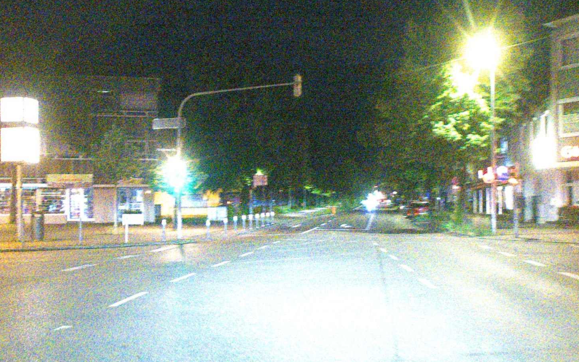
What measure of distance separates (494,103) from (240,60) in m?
38.1

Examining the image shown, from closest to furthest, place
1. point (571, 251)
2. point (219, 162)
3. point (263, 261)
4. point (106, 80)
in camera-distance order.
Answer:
point (263, 261) < point (571, 251) < point (106, 80) < point (219, 162)

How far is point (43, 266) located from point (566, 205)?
1049 inches

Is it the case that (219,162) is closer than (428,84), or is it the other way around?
(428,84)

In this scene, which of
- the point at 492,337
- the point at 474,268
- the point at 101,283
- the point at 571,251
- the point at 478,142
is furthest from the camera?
the point at 478,142

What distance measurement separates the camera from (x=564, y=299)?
1048 cm

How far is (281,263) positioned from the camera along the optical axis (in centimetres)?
1629

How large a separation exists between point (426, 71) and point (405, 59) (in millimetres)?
1827

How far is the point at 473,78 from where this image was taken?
1241 inches

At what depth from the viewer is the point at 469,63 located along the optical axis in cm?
3240

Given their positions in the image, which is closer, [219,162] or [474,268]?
[474,268]

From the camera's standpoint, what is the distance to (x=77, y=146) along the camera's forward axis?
38.4 metres

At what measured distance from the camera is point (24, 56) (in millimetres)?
38008

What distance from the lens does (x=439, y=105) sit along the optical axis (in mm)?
32368

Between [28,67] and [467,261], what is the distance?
32.6 m

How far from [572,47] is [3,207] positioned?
38.1m

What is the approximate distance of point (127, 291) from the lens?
11362mm

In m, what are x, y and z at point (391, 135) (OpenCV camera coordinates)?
(6.01, -2.55, 37.89)

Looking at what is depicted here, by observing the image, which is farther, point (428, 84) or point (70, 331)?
point (428, 84)

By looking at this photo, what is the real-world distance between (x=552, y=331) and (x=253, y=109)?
48.6 meters

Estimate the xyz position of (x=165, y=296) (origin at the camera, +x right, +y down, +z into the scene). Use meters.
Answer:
(-2.00, 1.79, 10.45)

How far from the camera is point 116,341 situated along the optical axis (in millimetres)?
7121

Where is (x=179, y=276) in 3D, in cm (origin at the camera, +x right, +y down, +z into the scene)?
(-232, 192, 1363)
